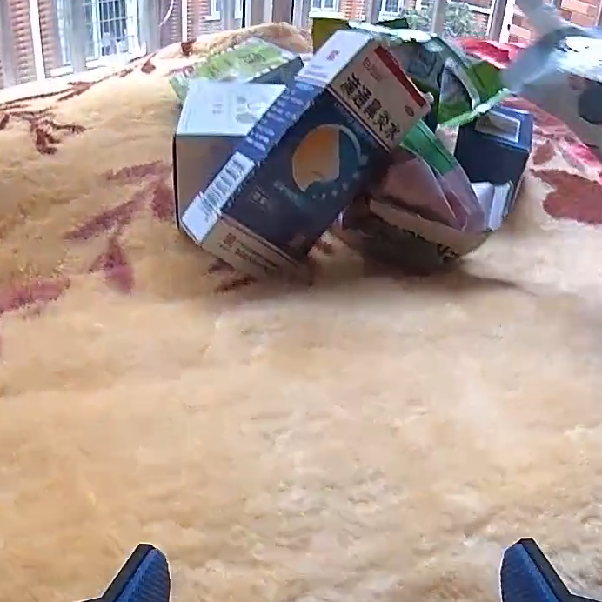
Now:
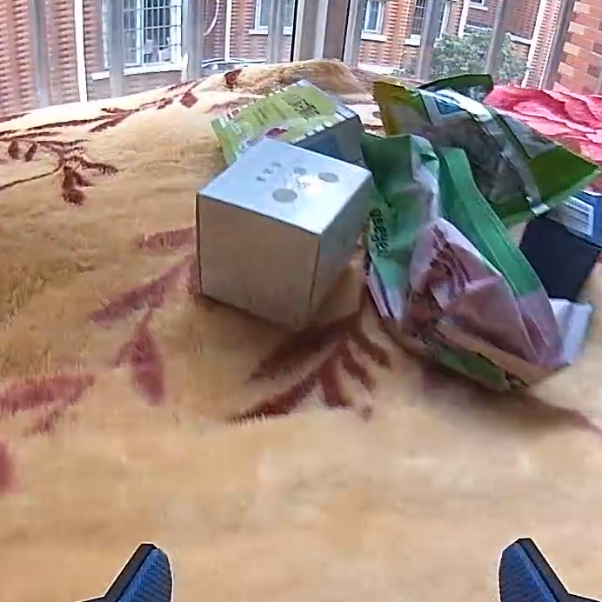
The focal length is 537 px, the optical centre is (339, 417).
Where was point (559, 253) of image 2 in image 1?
[489, 158]
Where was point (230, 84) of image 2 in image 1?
[187, 52]
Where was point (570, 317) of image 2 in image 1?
[492, 195]
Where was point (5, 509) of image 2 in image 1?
out of view
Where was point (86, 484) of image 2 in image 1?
[64, 345]
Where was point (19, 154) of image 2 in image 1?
out of view
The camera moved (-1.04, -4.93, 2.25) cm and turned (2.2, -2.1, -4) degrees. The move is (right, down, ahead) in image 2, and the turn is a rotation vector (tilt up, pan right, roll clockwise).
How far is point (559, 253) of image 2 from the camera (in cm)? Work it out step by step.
Match in image 1: (489, 158)
Lens distortion: too large to triangulate
Estimated depth ≈ 28.7 cm
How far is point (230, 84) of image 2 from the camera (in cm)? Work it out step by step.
Match in image 1: (187, 52)
Lens distortion: too large to triangulate
Estimated depth ≈ 48.9 cm
